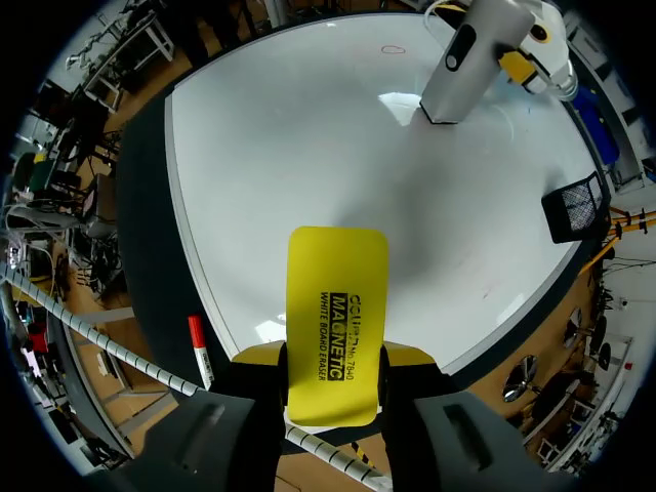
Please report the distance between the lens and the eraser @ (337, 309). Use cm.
It's 9.1 cm away.
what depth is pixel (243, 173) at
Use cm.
It's 20.8 cm away.
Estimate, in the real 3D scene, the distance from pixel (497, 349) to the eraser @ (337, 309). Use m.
I'd say 0.243 m.
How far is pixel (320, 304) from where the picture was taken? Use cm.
It's 9.1 cm away.
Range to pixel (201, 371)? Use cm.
About 19.0 cm.
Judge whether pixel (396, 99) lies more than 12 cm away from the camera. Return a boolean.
true
